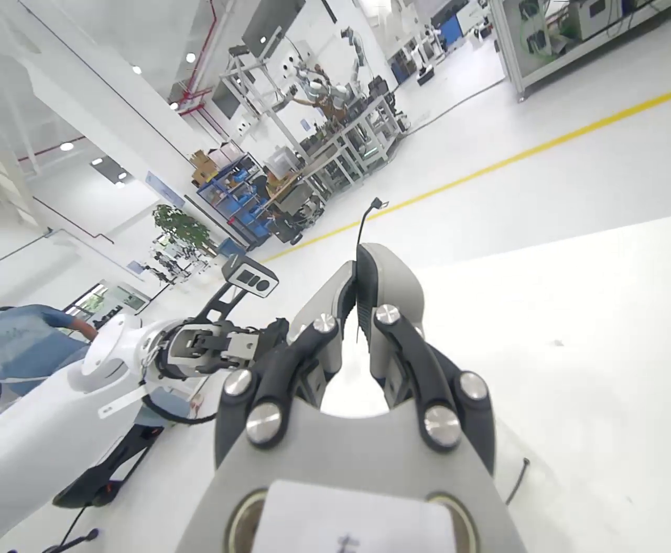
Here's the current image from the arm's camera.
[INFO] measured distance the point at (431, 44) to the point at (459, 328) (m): 6.59
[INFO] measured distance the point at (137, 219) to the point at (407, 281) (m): 7.63
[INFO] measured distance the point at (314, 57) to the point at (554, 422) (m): 6.63
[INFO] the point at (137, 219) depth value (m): 5.57
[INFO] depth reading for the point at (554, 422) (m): 0.24
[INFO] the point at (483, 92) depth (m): 3.24
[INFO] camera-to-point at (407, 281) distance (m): 0.10
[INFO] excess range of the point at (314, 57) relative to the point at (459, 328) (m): 4.62
